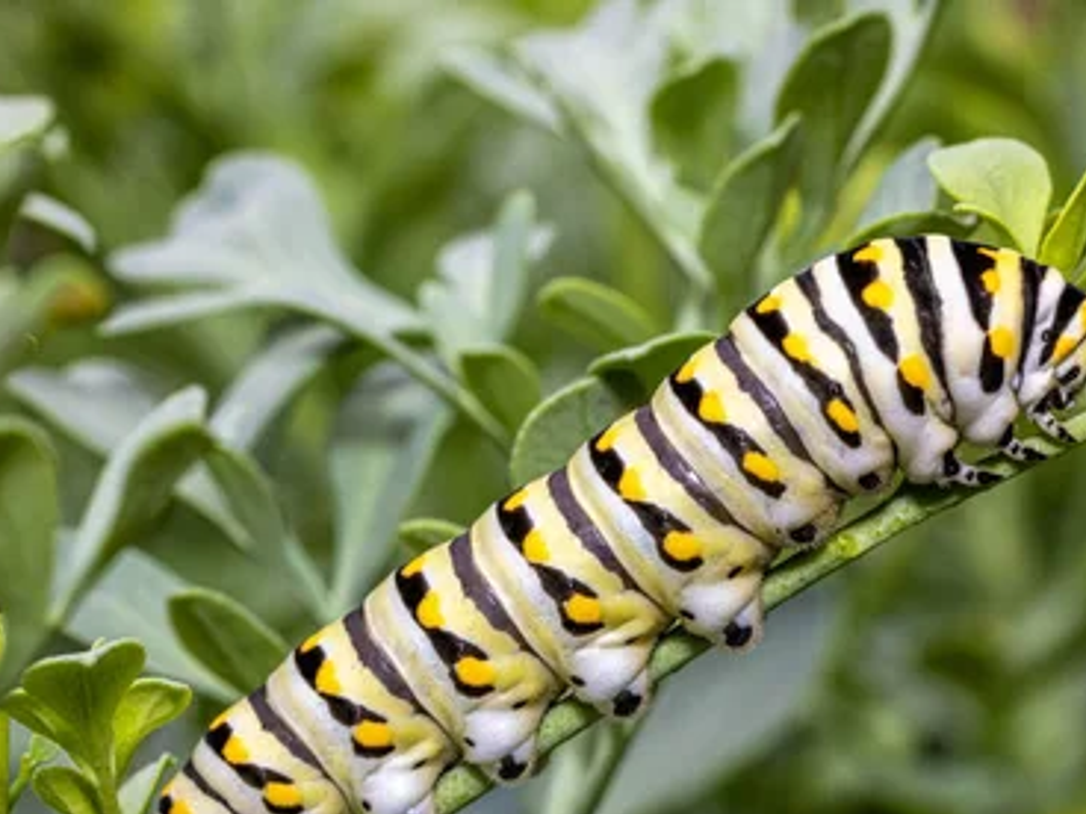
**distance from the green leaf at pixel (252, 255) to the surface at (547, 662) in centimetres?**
3.0 cm

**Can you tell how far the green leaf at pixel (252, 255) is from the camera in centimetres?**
15.4 cm

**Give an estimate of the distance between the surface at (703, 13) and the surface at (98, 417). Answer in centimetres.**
3.8 cm

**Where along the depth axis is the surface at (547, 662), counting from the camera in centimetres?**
13.9 cm

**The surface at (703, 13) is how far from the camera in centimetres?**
15.7 cm

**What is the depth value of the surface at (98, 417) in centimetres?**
15.4 cm

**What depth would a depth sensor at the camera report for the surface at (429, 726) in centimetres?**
14.0 cm

